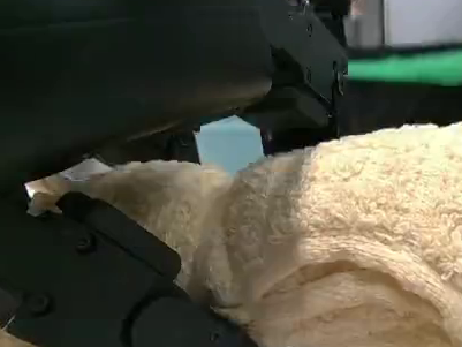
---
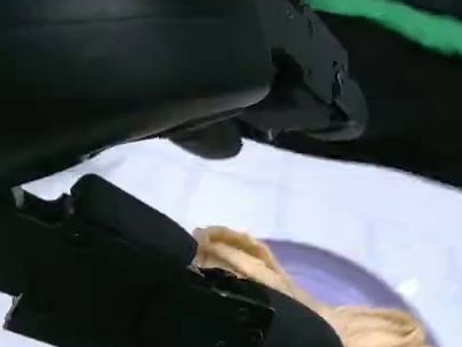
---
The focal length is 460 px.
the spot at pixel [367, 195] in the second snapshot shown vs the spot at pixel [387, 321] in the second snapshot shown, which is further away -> The spot at pixel [367, 195] in the second snapshot shown.
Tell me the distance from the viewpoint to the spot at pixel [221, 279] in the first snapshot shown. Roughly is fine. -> Approx. 106 mm.
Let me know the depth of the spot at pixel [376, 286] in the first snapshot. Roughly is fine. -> Approx. 93 mm.
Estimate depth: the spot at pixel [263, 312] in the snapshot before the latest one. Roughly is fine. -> Approx. 105 mm.
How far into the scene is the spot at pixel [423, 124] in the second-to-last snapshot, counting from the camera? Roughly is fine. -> Approx. 756 mm.
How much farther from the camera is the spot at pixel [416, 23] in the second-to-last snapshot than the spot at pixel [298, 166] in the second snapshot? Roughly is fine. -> 964 mm.
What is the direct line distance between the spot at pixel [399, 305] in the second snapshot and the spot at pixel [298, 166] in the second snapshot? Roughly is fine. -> Approx. 225 mm.
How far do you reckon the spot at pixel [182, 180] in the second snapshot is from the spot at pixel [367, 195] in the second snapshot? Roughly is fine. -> Approx. 204 mm.
